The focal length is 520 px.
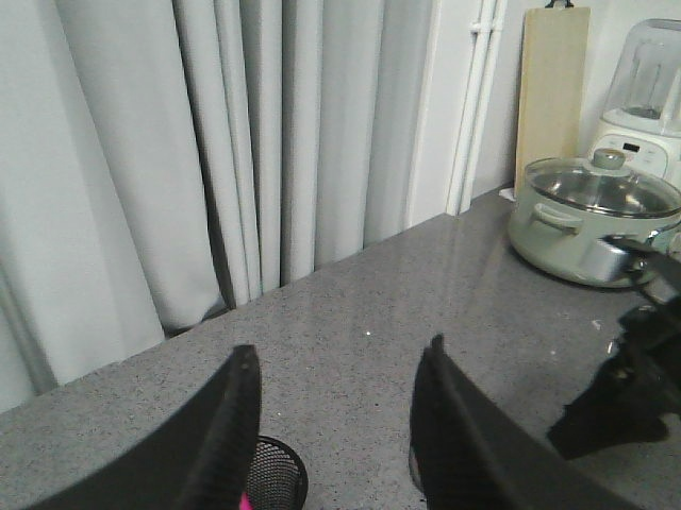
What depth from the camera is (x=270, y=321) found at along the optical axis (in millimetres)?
706

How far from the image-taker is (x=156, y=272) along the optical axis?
0.662m

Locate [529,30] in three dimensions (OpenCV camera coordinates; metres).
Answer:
(0.367, -0.398, 1.031)

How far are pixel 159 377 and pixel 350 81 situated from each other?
0.472 meters

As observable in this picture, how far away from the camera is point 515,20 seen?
39.32 inches

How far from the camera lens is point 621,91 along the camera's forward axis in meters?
1.168

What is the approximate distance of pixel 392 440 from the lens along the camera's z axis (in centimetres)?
54.5

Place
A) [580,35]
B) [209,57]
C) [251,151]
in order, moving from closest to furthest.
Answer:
[209,57], [251,151], [580,35]

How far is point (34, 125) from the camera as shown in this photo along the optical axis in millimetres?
456

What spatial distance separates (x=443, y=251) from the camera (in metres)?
0.912

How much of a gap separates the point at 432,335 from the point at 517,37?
0.649 meters

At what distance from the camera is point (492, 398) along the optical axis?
0.606 meters

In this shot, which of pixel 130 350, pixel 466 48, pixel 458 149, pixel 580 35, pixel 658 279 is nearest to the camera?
pixel 658 279

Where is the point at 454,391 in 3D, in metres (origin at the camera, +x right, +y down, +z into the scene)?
(0.020, 0.028, 0.092)

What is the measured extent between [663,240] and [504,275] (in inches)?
8.93

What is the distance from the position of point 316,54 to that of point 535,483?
67.3 centimetres

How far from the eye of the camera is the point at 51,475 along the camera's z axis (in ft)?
1.584

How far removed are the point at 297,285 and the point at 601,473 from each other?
1.468 ft

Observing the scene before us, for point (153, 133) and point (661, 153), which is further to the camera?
point (661, 153)

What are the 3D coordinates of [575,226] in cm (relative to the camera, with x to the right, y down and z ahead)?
(34.3, -1.0, 77.4)

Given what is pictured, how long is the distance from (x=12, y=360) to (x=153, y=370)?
14.1cm

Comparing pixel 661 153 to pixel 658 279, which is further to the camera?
pixel 661 153

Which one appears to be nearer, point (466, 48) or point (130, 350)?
point (130, 350)
